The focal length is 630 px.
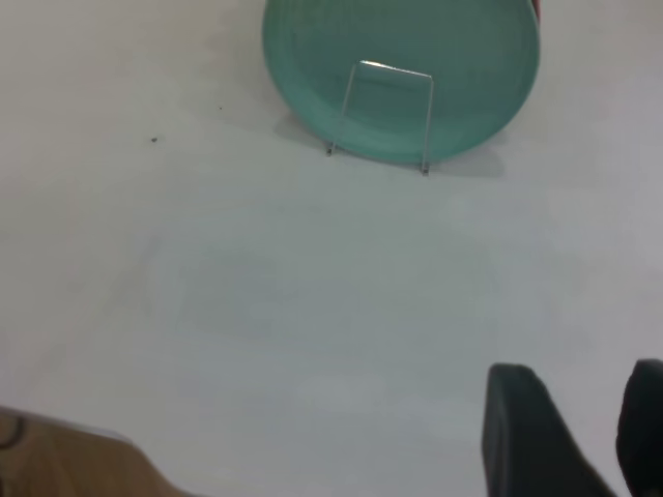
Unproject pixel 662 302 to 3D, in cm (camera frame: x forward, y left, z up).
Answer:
(48.8, -25.8, -3.8)

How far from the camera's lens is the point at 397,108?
21.21 inches

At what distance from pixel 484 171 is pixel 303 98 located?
168 mm

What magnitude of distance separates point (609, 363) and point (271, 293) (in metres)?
0.251

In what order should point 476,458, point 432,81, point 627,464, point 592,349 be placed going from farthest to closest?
point 432,81 > point 592,349 > point 476,458 > point 627,464

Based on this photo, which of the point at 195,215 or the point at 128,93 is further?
the point at 128,93

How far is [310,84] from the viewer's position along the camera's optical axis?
0.538 metres

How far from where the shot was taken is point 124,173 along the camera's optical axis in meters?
0.528

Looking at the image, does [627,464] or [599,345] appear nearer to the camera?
[627,464]

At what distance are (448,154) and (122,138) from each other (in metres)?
0.279

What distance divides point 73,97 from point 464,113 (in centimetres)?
34.4

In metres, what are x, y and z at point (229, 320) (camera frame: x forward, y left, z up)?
(0.462, 0.071, -0.049)

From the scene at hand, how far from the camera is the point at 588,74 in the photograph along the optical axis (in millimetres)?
614

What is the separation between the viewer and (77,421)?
0.420 metres

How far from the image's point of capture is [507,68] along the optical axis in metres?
0.491

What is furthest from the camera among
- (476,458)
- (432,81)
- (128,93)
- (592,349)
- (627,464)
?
(128,93)

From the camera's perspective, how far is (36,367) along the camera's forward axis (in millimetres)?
438

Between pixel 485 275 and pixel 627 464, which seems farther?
pixel 485 275

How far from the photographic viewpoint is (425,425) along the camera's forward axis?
42.9 cm

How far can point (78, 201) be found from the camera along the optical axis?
0.511 metres

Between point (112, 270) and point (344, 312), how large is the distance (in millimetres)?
178

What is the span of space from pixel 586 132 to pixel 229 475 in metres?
0.426

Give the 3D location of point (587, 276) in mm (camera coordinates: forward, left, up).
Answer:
(497, -205, -18)
